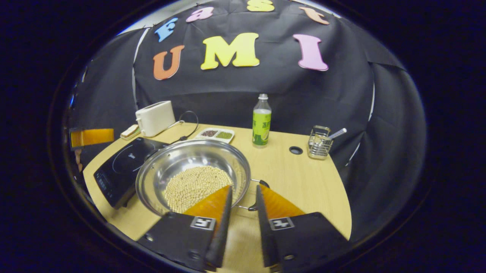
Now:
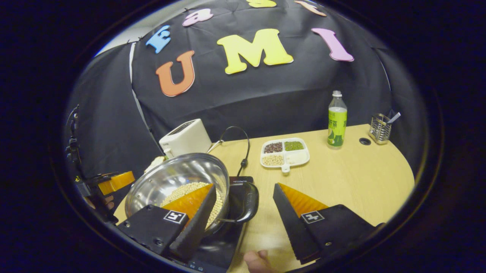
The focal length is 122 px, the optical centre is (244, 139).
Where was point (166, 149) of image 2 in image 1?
[138, 118]
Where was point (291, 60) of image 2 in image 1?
[257, 63]
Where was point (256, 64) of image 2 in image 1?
[226, 64]
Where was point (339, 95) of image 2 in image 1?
[264, 98]
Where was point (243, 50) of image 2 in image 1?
[219, 51]
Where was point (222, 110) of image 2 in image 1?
[190, 98]
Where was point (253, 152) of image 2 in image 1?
[194, 134]
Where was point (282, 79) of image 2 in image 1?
[243, 79]
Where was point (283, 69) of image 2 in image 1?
[247, 71]
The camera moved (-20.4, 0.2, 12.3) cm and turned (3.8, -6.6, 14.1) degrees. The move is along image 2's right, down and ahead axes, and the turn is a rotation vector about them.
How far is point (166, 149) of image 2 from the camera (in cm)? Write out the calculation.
Match in image 1: (138, 118)
Lens distortion: too large to triangulate
Depth ~ 39.2 cm
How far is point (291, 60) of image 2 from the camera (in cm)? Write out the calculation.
Match in image 1: (257, 63)
Lens distortion: too large to triangulate
Depth ~ 44.5 cm
